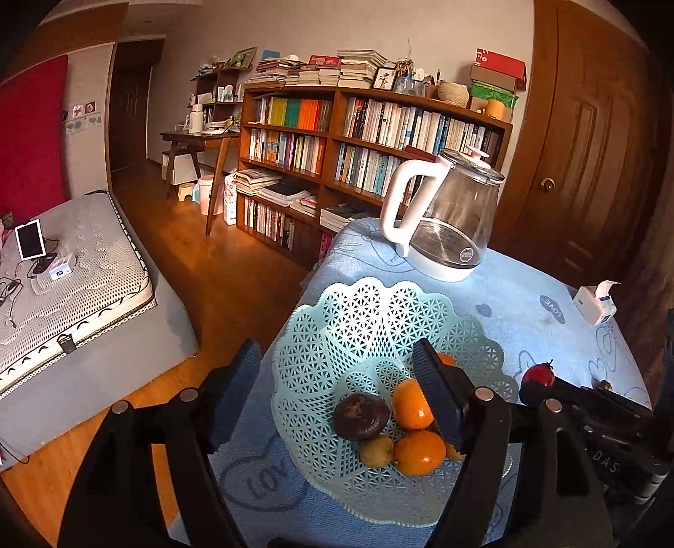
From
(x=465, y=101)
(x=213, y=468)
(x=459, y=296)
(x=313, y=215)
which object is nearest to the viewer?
(x=213, y=468)

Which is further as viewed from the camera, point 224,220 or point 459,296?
point 224,220

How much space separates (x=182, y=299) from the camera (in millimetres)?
1263

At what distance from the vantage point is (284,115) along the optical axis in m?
1.42

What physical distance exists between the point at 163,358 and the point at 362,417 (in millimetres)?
1008

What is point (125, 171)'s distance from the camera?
3.15m

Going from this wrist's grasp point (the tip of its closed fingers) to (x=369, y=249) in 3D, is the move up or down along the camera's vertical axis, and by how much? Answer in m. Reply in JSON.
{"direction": "up", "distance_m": 0.075}

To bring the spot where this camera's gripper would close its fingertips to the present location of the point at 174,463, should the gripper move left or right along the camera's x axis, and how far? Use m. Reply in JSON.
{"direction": "left", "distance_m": 0.040}

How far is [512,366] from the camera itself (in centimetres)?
25.8

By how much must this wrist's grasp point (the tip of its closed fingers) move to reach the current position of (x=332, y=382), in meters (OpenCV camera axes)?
(-0.002, 0.056, 0.078)

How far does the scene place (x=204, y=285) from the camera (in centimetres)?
139.1

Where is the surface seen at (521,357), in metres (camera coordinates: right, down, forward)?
(0.252, 0.110, 0.270)

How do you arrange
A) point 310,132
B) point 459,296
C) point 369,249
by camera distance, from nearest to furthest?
point 459,296, point 369,249, point 310,132

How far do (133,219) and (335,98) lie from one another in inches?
84.13

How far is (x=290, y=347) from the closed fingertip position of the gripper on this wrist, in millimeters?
61

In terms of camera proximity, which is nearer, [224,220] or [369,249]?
[369,249]

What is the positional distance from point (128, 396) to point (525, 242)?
191.8cm

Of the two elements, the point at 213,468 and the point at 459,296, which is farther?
the point at 459,296

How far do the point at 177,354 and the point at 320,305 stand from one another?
980mm

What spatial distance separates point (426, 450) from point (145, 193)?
3457 millimetres

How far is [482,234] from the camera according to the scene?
13.90 inches

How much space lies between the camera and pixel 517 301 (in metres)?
0.37

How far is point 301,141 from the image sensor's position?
140.0 cm

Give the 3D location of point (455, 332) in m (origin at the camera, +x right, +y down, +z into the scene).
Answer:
(0.124, 0.058, 0.241)

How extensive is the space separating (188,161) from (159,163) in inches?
78.84

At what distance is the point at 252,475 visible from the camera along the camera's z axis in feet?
0.44

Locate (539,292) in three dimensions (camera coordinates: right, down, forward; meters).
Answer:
(0.420, 0.035, 0.407)
